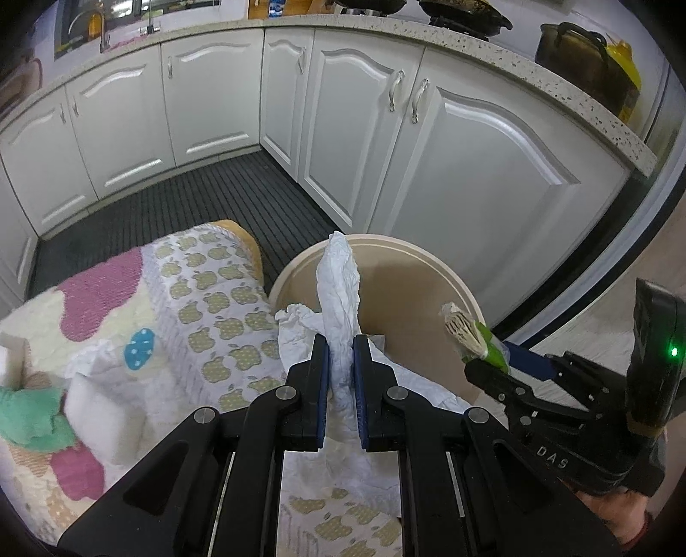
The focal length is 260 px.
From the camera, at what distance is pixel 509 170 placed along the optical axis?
362 millimetres

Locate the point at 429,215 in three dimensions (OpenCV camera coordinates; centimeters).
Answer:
(20.7, -14.9, 57.0)

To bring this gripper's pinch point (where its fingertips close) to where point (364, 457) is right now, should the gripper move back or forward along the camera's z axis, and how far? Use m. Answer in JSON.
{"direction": "back", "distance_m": 0.020}

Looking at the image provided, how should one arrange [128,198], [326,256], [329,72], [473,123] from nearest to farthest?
[326,256] → [473,123] → [329,72] → [128,198]

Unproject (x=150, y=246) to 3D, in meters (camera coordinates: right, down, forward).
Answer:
(-0.186, -0.033, 0.210)

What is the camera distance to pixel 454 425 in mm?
68

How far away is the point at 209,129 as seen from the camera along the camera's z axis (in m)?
1.02

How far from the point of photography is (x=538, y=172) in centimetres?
31.5

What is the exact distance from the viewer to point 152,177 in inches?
39.18

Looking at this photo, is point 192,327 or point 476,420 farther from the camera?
point 192,327

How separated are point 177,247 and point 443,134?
498 millimetres

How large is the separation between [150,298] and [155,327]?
1.10 inches

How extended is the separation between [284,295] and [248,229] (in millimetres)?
728

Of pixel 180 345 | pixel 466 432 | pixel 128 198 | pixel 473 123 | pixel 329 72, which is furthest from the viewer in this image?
pixel 128 198

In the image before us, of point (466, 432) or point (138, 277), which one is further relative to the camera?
point (138, 277)

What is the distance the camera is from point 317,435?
0.07 metres

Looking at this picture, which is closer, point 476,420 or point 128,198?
point 476,420

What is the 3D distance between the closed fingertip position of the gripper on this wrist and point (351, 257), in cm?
4.7

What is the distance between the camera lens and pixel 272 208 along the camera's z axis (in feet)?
3.34

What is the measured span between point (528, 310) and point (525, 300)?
0.98 inches

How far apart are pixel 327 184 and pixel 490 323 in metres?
0.68

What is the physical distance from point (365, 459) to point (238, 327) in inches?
4.87

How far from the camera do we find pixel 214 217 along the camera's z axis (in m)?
0.95

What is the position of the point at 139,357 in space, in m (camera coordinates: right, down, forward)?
(-0.150, 0.058, 0.150)

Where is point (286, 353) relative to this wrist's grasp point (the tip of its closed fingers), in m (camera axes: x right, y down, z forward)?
(-0.031, 0.008, 0.018)

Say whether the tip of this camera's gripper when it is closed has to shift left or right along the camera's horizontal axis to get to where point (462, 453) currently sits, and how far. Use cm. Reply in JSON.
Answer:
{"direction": "right", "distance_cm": 3.8}

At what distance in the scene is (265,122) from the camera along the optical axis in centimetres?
109.5
